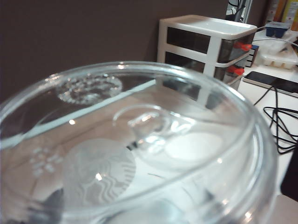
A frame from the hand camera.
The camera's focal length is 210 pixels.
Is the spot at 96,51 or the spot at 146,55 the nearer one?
The spot at 96,51.

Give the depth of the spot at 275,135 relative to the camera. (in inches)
15.2 in.

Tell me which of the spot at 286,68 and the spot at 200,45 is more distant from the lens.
The spot at 286,68.

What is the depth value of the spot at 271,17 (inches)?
34.5 in.

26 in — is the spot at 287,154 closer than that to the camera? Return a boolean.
True

